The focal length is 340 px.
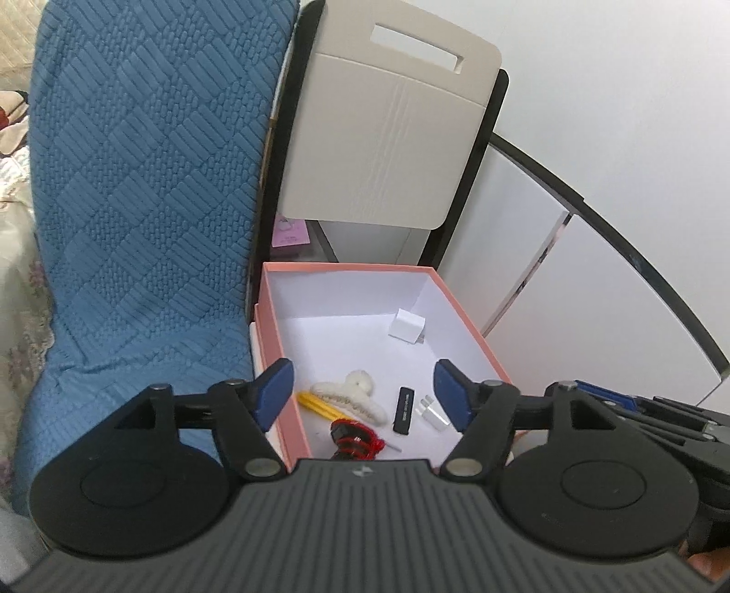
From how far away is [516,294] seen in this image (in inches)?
21.93

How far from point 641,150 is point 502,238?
0.300 meters

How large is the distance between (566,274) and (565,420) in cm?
47.3

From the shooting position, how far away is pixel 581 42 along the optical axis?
1.192 ft

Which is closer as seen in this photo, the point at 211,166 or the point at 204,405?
the point at 204,405

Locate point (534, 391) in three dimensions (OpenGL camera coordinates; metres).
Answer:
(0.289, -0.174, -0.514)

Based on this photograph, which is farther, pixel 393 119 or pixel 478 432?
pixel 393 119

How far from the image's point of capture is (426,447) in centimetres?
48.3

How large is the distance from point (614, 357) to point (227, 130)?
0.614m

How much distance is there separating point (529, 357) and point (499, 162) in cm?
35.3

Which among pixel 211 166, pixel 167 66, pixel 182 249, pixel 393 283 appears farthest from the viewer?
pixel 393 283

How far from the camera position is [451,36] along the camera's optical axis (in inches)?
14.89

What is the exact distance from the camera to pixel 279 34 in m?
0.318

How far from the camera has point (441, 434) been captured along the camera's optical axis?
509 millimetres

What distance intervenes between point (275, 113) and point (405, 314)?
1.312 feet

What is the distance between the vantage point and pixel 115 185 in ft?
1.225

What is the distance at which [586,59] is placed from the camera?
36.5 centimetres

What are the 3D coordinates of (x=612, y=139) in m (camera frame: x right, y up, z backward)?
(0.358, 0.217, -0.365)

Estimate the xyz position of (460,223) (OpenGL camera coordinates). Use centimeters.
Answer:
(19.0, 13.1, -66.0)

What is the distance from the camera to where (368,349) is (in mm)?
588

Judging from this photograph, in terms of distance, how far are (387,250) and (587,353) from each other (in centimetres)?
63.2

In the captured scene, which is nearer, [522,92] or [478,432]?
[478,432]

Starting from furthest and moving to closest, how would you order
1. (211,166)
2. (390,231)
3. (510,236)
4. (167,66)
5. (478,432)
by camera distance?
(390,231) > (510,236) > (211,166) > (167,66) > (478,432)
